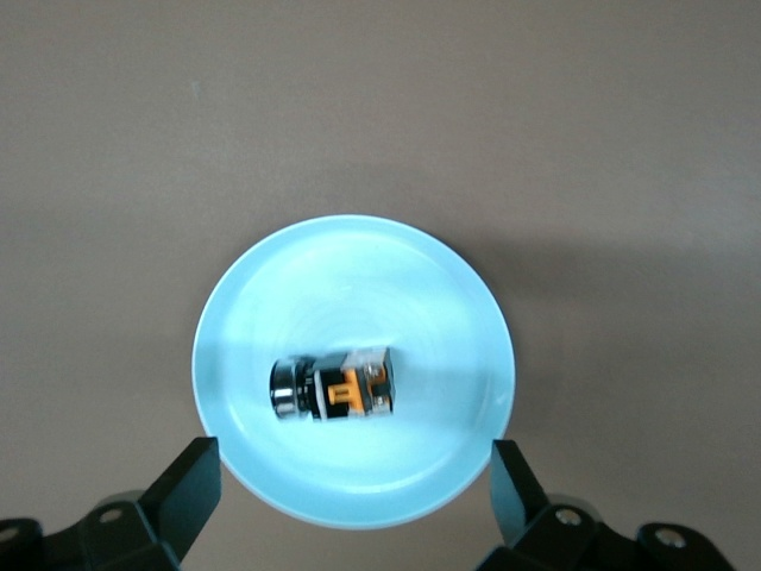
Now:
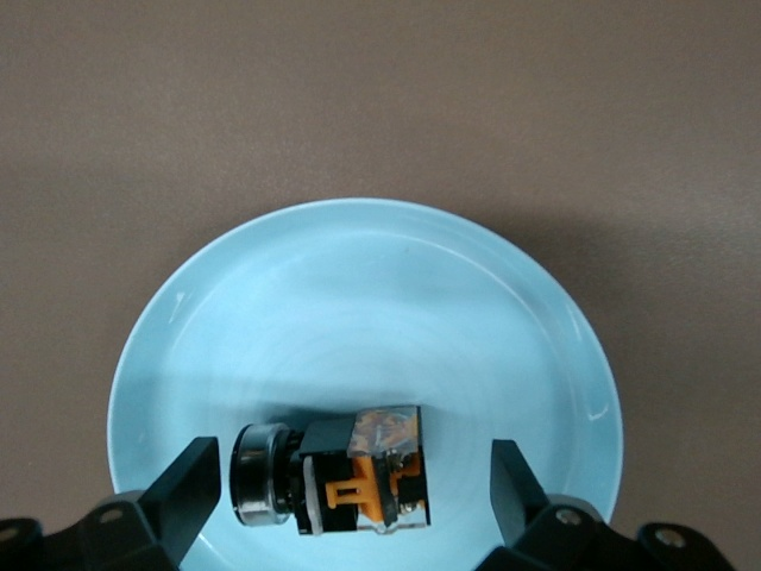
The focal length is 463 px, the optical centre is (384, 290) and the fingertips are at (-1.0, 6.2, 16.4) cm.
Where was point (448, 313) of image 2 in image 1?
[406, 287]
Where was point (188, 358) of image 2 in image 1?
[239, 320]
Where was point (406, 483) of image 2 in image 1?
[377, 388]
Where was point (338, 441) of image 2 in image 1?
[335, 363]
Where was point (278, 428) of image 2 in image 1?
[298, 360]
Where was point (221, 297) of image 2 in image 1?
[259, 281]
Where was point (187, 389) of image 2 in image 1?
[239, 340]
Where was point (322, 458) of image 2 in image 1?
[326, 372]
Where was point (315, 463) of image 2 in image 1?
[321, 374]
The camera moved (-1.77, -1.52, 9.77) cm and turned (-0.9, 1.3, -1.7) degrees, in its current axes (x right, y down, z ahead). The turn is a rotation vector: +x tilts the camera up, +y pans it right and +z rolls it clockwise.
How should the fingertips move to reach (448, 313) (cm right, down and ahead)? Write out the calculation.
Match in image 1: (406, 287)
Lens distortion: small
With the camera's turn undone = (406, 287) rotated by (0.9, -1.3, 1.7) degrees = (396, 280)
Disparity in x = 396 - 448 = -52 px
Pixels from centre = 396 - 384 = 12 px
Depth = (focal length * move right - pixels from centre * move ahead) / disparity = (463 * (-1.77) - 12 * 9.77) / (-52) = (-819.51 - 117.24) / (-52) = -936.75 / (-52) = 18.0 cm
Right of the camera = (x - centre x) * depth / focal length = (448 - 384) * 18.0 / 463 = 2.5 cm
Down from the camera = (y - centre y) * depth / focal length = (313 - 290) * 18.0 / 463 = 0.9 cm
From the fingertips = (right, down, depth) - fingertips = (2.5, 0.9, 18.0) - (-1.0, 6.2, 16.4) = (3.5, -5.3, 1.6) cm
Would the fingertips close on that exact spot? no
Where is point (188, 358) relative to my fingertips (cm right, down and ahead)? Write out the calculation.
Match in image 1: (239, 320)
Lens distortion: small
With the camera's turn undone = (239, 320) rotated by (0.9, -1.3, 1.7) degrees = (227, 308)
Disparity in y = 308 - 358 = -50 px
Pixels from centre = 308 - 290 = 18 px
Depth = (focal length * move down - pixels from centre * move ahead) / disparity = (463 * (-1.52) - 18 * 9.77) / (-50) = (-703.76 - 175.86) / (-50) = -879.62 / (-50) = 17.6 cm
Right of the camera = (x - centre x) * depth / focal length = (188 - 384) * 17.6 / 463 = -7.5 cm
Down from the camera = (y - centre y) * depth / focal length = (358 - 290) * 17.6 / 463 = 2.6 cm
From the fingertips = (right, down, depth) - fingertips = (-7.5, 2.6, 17.6) - (-1.0, 6.2, 16.4) = (-6.5, -3.6, 1.2) cm
Would the fingertips close on that exact spot? no
